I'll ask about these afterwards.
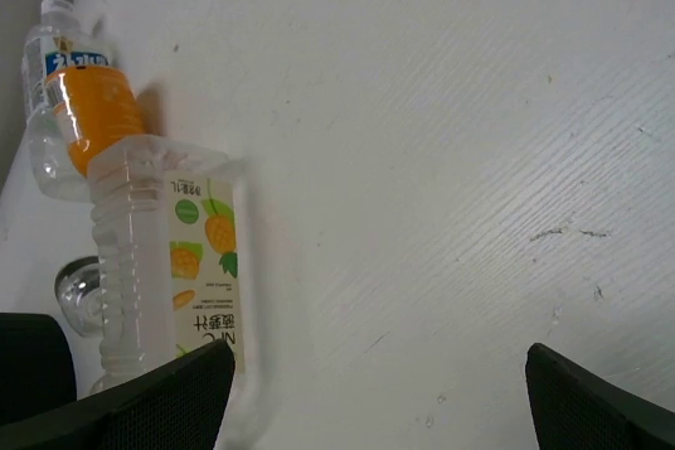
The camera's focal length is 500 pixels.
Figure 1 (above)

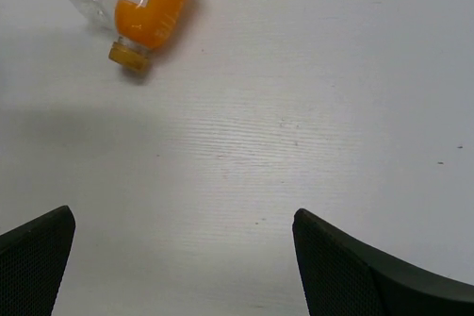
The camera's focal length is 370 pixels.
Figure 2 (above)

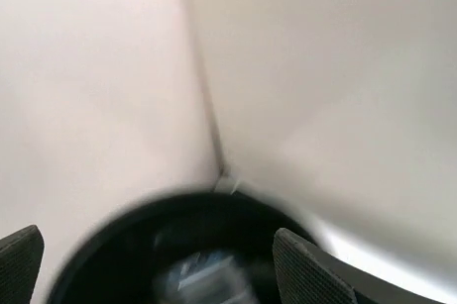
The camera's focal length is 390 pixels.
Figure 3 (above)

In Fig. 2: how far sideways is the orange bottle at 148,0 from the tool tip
left 45 mm

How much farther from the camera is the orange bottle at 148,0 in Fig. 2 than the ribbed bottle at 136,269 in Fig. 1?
54 mm

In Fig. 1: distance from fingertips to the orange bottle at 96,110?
384 mm

